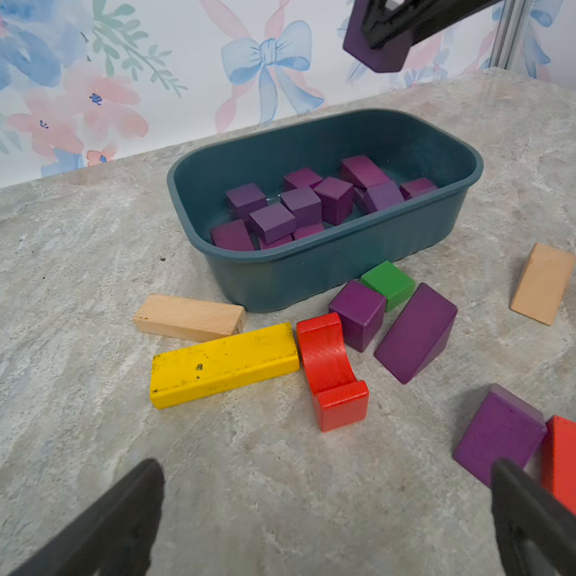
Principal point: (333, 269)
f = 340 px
Operator: Quick one: the yellow bar relative to the gripper fingertips, in inches, axes x right, y down, z forward?
Robot: [-2.6, 0.0, 4.5]
